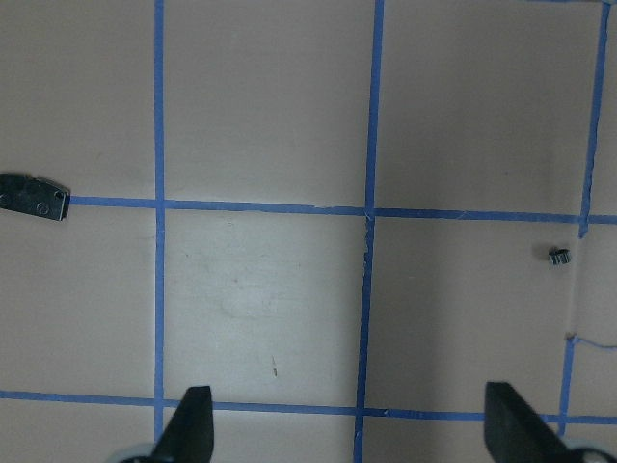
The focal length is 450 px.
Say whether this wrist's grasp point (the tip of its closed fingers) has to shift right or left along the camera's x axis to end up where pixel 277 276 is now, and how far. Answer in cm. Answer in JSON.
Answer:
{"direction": "left", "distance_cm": 5.3}

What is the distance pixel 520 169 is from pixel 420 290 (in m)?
0.17

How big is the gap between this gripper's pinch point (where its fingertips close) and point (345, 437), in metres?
0.42

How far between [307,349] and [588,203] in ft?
1.18

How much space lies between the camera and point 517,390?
1.730ft

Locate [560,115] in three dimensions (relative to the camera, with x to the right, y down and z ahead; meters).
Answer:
(0.272, -0.127, 0.489)

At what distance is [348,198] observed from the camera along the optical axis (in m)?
0.50

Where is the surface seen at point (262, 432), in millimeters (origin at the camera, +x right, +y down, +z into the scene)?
(-60, 243, 536)

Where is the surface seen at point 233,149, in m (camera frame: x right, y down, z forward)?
(-0.088, -0.091, 0.498)

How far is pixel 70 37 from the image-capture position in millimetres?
485

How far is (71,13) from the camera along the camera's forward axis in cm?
48.2

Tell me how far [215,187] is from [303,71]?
160mm

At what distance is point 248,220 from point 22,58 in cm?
30.4

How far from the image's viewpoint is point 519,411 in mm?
124

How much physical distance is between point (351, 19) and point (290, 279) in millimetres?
293

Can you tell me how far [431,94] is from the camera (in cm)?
48.8

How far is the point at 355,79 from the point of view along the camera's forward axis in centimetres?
48.7

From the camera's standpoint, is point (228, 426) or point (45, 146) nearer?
point (45, 146)

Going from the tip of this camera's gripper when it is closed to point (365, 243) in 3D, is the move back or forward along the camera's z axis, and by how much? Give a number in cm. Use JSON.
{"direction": "forward", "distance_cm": 34.8}

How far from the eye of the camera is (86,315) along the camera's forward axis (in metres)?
0.52

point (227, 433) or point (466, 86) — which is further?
point (227, 433)

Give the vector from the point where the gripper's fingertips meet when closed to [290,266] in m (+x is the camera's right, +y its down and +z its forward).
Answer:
(-0.037, -0.017, 0.352)

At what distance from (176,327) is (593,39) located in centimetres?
56.4

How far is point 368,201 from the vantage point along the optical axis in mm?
503

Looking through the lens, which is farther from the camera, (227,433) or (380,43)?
(227,433)
